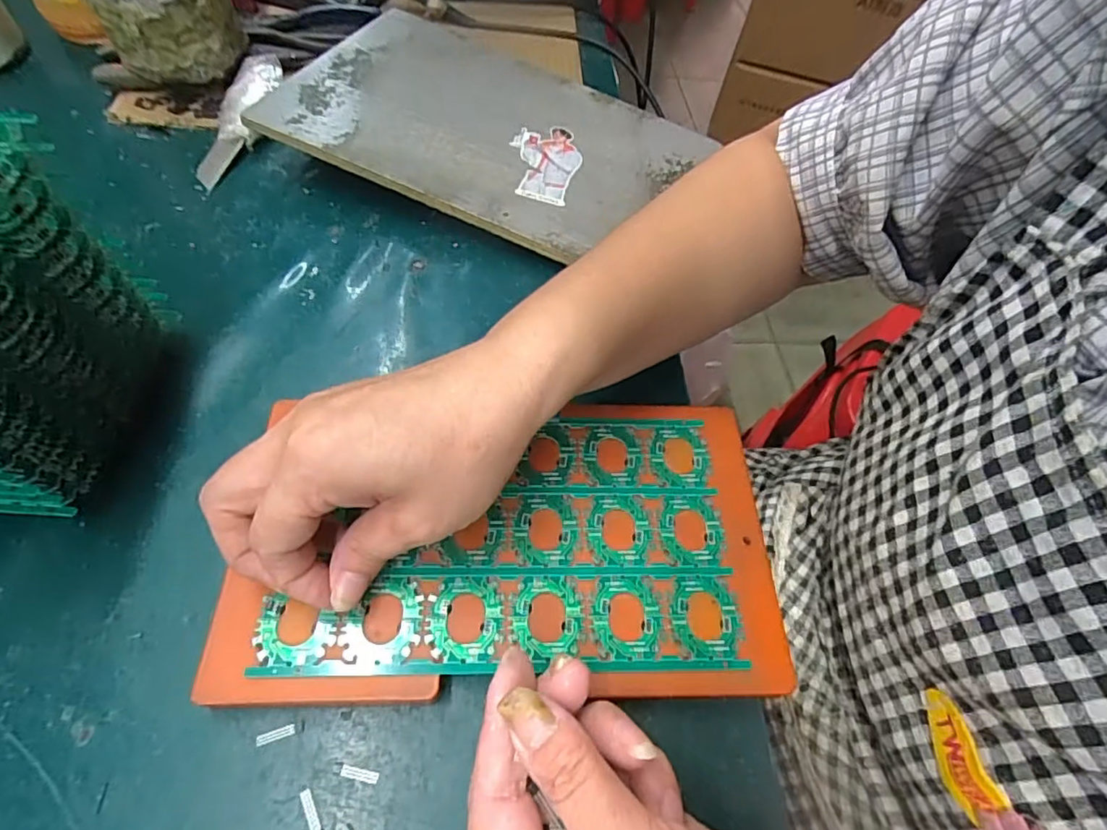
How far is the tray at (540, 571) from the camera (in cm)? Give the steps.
Edges: (199, 660), (789, 648)
True size ≈ 27.2 cm
Size in pixels = √((789 − 199)² + (660 − 648)²) = 590 px
Focal length ≈ 570 px
Distance from the camera = focal length × true size / size in pixels = 570 × 27.2 / 590 = 26.3 cm
